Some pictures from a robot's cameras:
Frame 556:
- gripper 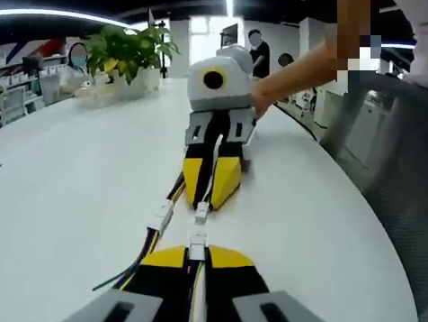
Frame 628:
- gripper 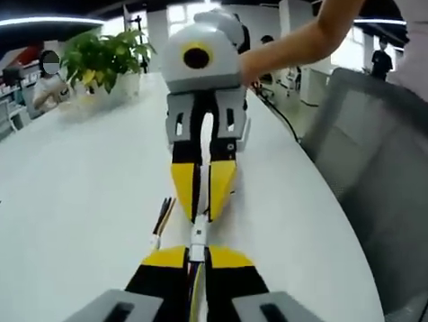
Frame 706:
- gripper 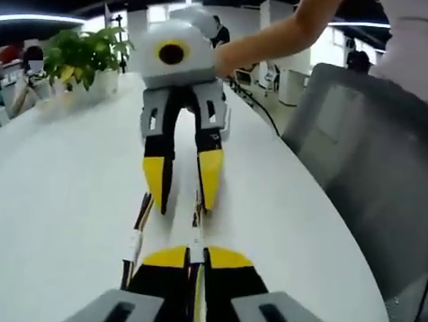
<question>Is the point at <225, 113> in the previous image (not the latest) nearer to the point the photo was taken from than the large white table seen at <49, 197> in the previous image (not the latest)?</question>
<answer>Yes.</answer>
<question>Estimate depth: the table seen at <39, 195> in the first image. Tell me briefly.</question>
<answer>149 mm or so.</answer>
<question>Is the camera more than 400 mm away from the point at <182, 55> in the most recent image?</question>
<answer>No.</answer>
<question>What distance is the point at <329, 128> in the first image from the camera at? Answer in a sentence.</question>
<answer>It's roughly 322 mm from the lens.</answer>
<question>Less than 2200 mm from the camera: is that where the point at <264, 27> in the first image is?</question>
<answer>No.</answer>
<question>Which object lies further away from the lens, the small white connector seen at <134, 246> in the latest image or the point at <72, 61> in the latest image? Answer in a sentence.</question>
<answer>That's the point at <72, 61> in the latest image.</answer>
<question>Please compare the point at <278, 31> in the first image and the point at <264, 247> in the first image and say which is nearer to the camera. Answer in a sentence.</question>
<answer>The point at <264, 247> in the first image is the nearer one.</answer>
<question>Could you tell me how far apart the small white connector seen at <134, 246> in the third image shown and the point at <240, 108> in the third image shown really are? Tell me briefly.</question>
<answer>Looks like 449 mm.</answer>
